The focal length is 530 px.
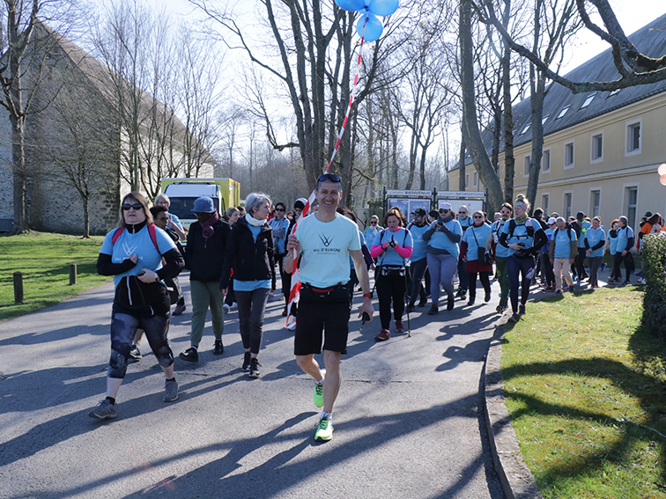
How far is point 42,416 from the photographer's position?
14.0 feet

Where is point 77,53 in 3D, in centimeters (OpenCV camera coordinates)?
(-1521, -1168, 3131)

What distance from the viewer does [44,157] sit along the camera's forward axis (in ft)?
94.1

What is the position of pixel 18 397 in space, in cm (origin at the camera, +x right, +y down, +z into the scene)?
(-282, 132, 471)

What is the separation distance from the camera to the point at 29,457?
3.55m

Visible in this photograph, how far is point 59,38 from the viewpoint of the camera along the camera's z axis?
2612 cm

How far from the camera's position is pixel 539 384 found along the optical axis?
198 inches

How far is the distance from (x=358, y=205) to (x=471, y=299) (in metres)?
51.8

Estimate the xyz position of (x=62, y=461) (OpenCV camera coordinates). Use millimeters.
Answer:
(-1796, 1408, 3494)

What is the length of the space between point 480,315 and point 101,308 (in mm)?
6741

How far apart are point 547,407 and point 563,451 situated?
0.86m

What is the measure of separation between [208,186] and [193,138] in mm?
15085

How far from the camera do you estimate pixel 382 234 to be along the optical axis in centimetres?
775

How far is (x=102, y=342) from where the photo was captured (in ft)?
22.5

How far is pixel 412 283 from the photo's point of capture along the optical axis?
916cm

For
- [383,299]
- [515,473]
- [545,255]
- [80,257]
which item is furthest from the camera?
[80,257]

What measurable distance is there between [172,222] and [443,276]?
15.4 ft

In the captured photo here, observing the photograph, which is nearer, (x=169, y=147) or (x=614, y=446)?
(x=614, y=446)

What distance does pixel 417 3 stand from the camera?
34.4 feet

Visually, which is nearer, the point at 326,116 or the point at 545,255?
the point at 545,255

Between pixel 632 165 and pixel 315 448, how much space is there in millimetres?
24549

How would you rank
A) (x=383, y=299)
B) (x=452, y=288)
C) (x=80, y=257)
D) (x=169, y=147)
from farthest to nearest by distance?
(x=169, y=147) → (x=80, y=257) → (x=452, y=288) → (x=383, y=299)

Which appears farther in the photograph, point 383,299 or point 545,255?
point 545,255
